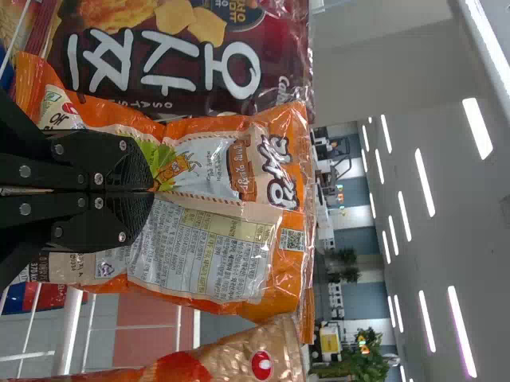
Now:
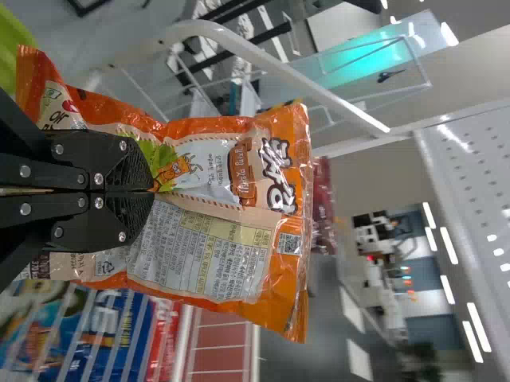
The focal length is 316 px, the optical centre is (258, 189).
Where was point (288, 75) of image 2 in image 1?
out of view
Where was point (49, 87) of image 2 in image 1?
moved
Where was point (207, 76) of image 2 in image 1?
out of view
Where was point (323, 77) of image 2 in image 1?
out of view
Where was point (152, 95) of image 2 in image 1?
out of view
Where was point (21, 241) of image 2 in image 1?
on the gripper
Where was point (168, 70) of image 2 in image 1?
out of view
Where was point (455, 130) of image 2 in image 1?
out of view
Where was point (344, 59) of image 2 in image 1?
out of view
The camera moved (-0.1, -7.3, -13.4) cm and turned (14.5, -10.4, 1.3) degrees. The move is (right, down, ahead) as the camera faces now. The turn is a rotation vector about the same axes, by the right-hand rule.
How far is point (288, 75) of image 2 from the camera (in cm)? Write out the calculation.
In image 1: out of view, so can't triangulate
Depth by eye ≈ 37.7 cm
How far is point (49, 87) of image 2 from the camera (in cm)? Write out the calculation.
In image 1: it moved, so can't triangulate
Depth by eye ≈ 14.4 cm
